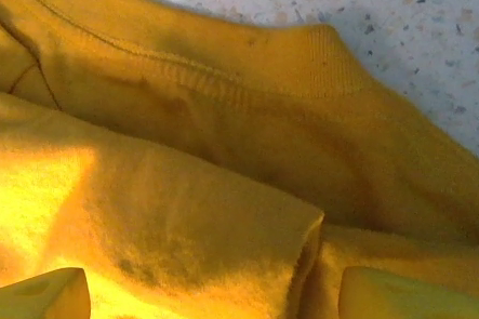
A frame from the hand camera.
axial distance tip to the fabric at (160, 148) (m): 0.03
